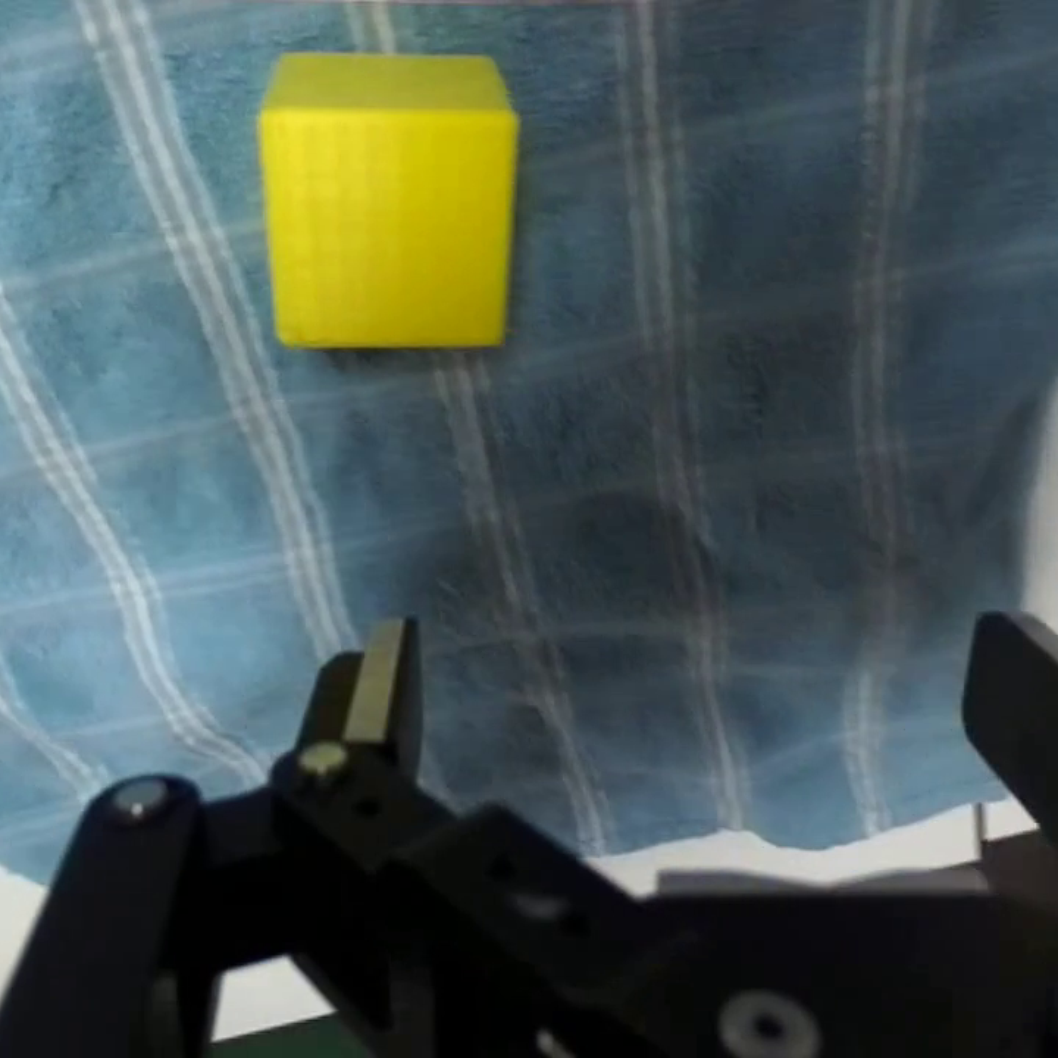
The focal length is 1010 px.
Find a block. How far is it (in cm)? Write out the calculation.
Pixel: (390, 221)
Edges: (263, 201), (515, 201)
Span in the image = 515 - 263 = 252 px
True span ≈ 5.0 cm
Depth = focal length × true span / span in the image = 1010 × 5.0 / 252 = 20.0 cm
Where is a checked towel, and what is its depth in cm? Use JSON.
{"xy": [50, 440], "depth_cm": 28.7}
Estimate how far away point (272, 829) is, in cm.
11.3
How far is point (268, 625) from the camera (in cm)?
33.1
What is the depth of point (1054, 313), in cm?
27.9
